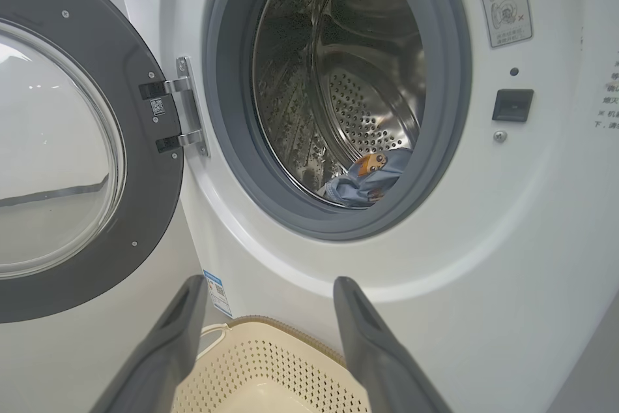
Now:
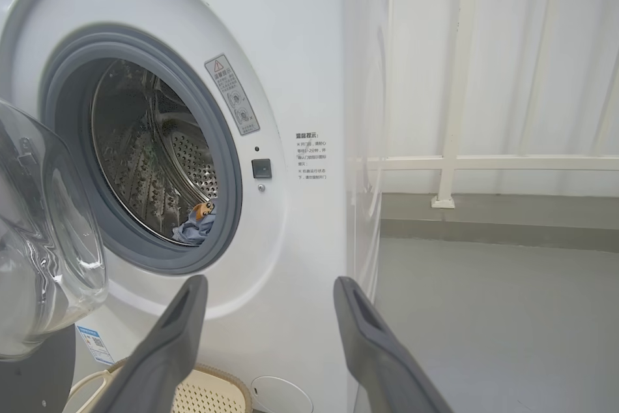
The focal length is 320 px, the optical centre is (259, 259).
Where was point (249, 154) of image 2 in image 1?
[495, 80]
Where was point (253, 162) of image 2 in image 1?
[500, 93]
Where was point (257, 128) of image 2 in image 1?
[528, 35]
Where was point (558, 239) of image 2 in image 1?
out of view
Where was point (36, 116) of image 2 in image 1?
[198, 31]
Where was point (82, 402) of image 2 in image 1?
[199, 352]
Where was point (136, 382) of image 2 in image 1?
on the gripper
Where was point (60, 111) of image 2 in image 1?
[226, 23]
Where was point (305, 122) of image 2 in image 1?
out of view
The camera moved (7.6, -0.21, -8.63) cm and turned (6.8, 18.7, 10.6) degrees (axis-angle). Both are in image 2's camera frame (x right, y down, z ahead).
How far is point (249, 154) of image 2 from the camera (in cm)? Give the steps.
Match in image 1: (495, 80)
Lens distortion: too large to triangulate
Estimated depth ≈ 36.4 cm
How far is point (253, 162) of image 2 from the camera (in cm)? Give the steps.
Match in image 1: (500, 93)
Lens distortion: too large to triangulate
Estimated depth ≈ 36.3 cm
